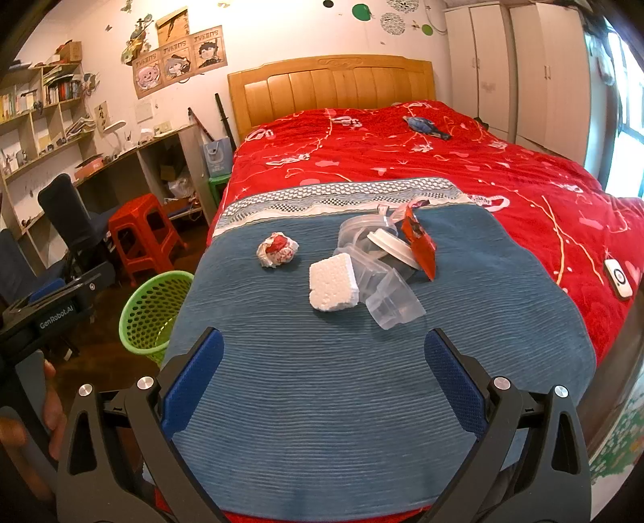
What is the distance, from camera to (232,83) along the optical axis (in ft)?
4.738

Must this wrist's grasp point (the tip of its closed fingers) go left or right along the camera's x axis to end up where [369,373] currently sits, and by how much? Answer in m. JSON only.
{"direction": "right", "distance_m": 0.045}

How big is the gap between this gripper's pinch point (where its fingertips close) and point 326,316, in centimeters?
17.8

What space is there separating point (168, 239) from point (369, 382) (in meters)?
1.512

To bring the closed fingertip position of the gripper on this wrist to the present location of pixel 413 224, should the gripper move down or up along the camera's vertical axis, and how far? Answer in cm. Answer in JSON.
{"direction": "up", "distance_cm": 8.6}

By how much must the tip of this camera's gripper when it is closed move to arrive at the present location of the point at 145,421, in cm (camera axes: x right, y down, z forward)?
(-5.0, 0.8, -8.5)

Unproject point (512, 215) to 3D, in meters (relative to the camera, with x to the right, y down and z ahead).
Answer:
(0.450, -0.106, 0.460)

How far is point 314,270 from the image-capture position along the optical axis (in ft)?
1.030

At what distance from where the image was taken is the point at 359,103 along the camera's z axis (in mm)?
1731

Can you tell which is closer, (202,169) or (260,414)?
(260,414)

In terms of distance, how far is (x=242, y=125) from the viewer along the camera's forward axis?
5.425ft

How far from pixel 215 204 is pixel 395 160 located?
5.033 feet

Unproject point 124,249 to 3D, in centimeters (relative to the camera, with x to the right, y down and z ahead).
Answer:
(-125.9, -6.8, 119.3)

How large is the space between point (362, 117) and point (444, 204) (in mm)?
1288

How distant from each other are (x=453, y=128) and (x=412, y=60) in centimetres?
102.4

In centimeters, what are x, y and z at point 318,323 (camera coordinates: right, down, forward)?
(-0.6, 7.8, 29.6)

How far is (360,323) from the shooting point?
0.964 feet

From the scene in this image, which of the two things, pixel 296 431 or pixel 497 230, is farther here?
pixel 497 230

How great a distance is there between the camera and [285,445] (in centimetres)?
18.0

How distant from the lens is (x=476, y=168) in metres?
0.716

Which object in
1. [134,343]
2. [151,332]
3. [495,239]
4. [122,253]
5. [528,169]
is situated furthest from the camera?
[122,253]

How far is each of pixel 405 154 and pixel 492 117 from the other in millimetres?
1563

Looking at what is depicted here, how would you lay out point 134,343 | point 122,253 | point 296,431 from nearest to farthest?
point 296,431 → point 134,343 → point 122,253

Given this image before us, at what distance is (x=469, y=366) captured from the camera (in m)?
0.070

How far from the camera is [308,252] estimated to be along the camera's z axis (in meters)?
0.431

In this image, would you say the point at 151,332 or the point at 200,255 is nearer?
the point at 151,332

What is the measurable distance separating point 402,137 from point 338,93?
896 millimetres
